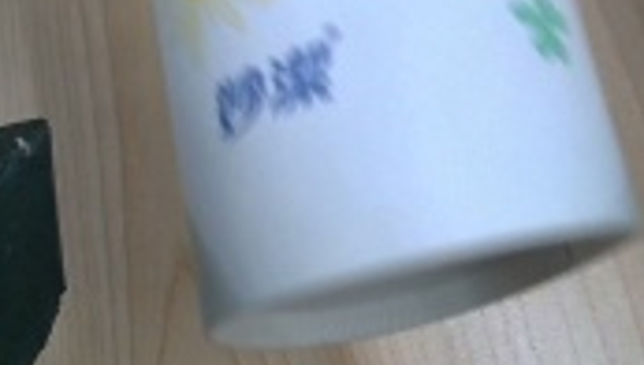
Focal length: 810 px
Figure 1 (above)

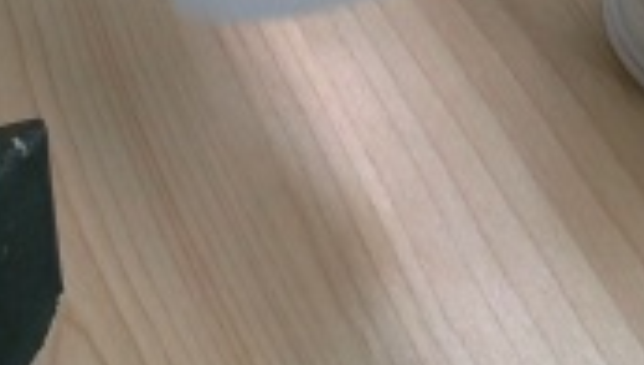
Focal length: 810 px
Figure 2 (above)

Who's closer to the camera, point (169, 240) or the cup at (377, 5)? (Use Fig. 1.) cup at (377, 5)
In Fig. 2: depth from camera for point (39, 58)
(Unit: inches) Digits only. 8.2
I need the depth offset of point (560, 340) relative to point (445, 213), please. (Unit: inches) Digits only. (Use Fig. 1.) 4.4
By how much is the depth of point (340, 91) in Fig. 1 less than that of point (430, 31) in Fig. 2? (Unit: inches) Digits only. 5.0
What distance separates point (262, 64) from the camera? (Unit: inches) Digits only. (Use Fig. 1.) 3.4
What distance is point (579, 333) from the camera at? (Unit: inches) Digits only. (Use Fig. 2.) 6.9
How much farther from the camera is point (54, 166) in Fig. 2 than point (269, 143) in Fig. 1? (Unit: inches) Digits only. 4.2
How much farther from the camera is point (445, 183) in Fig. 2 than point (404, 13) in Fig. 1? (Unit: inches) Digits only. 4.2
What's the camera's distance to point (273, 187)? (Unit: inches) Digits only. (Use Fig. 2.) 7.5
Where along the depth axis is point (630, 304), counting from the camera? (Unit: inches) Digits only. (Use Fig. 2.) 7.0
